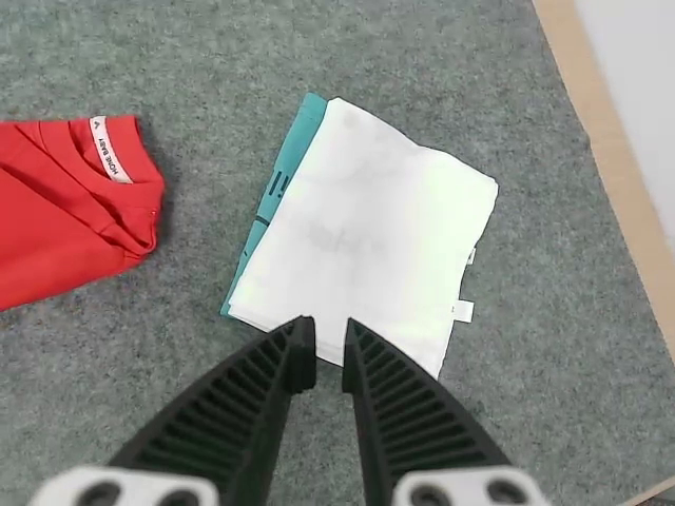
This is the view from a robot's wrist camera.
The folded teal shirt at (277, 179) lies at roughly 0.327 metres from the camera.
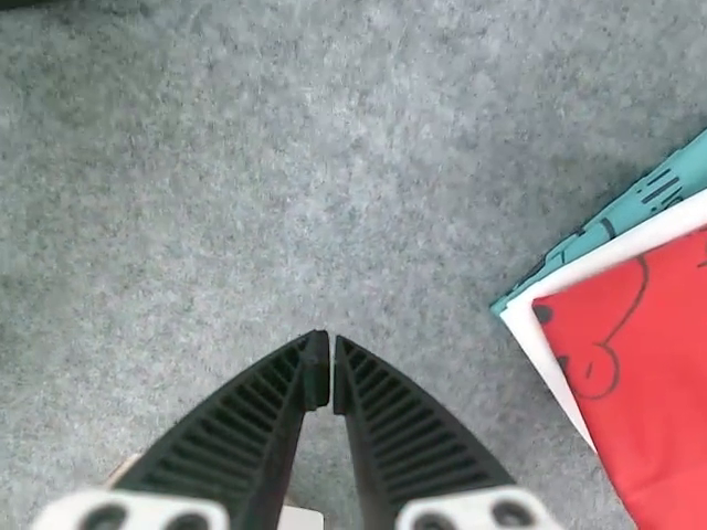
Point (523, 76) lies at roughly 0.239 metres from the camera.
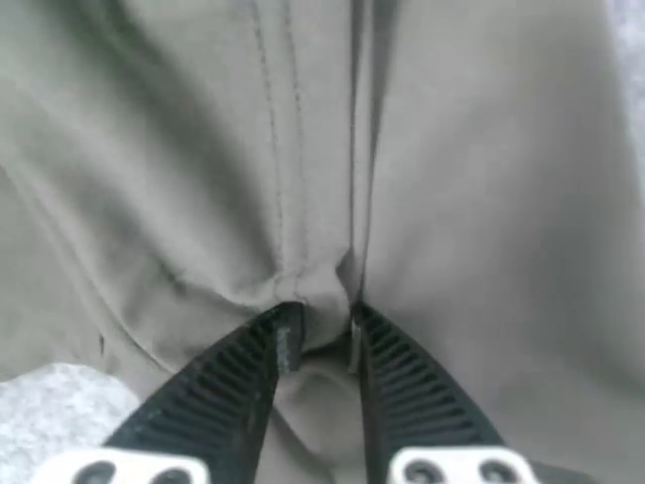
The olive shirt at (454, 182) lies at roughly 0.119 metres from the camera.
